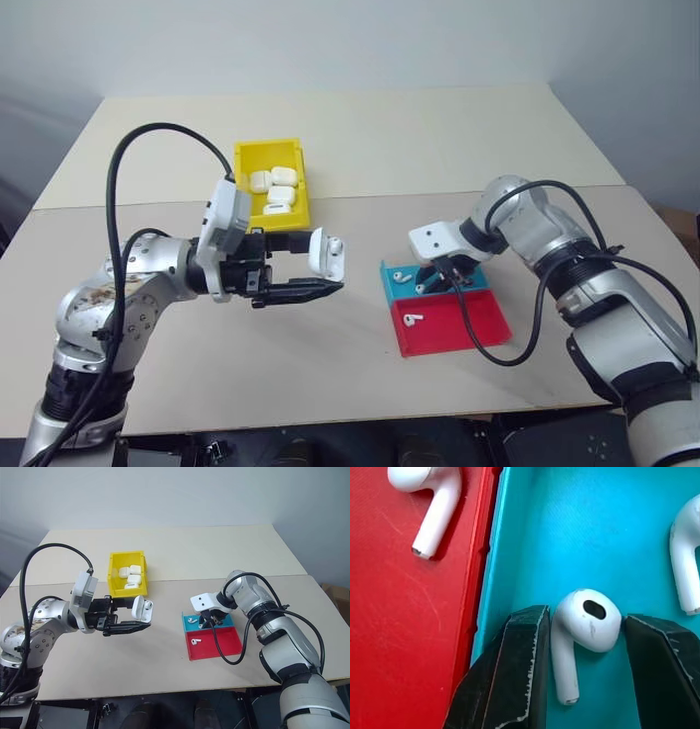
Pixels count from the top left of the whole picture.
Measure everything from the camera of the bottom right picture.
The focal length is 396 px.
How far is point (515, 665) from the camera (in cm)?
6.9
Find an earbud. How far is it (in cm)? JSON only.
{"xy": [579, 635], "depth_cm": 10.1}
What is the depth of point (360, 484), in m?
0.113
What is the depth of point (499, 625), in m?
0.091
